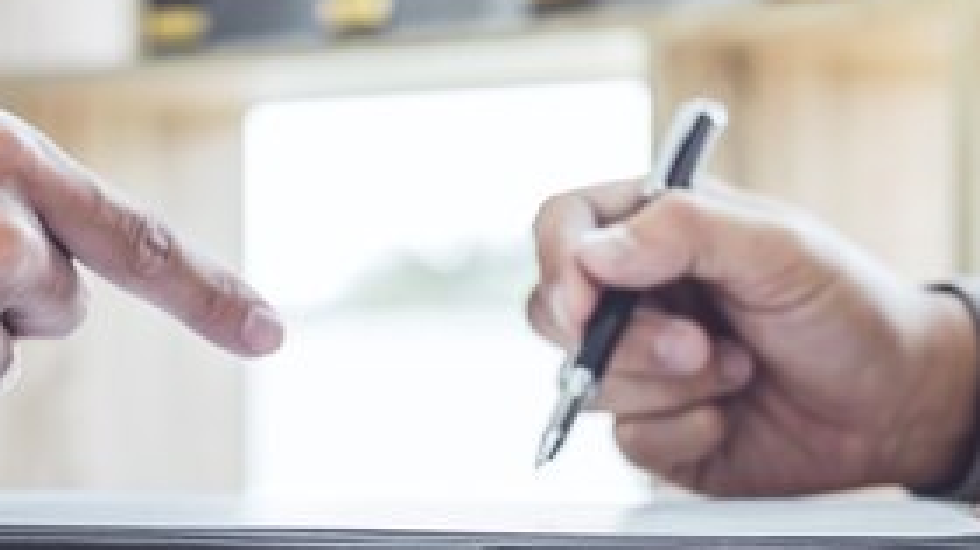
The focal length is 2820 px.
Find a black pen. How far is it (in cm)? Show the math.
Pixel: (624, 303)
Edges: (540, 467), (708, 99)
Size in pixels = sqrt((708 - 540)**2 + (467 - 99)**2) = 405 px
Physical size ~ 13.1 cm
Depth = focal length * physical size / size in pixels = 2820 * 13.1 / 405 = 91.2 cm
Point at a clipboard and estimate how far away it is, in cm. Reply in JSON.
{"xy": [428, 534], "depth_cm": 58.4}
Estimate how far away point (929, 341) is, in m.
0.89
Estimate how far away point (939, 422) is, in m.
0.90
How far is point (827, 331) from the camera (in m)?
0.88
